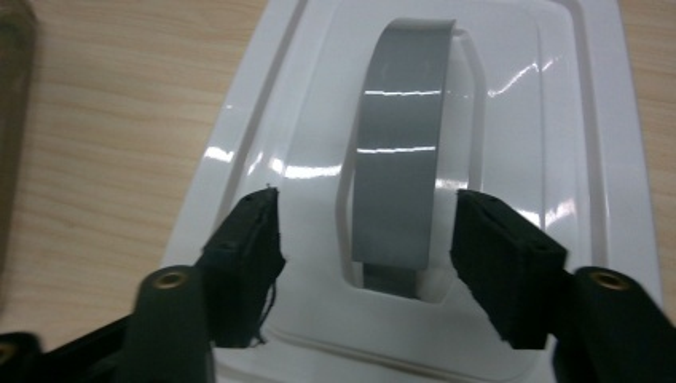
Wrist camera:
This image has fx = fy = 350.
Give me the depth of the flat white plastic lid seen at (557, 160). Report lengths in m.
0.143 m.
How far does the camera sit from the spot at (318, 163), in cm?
15.0 cm.
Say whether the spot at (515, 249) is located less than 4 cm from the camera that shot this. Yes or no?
No.
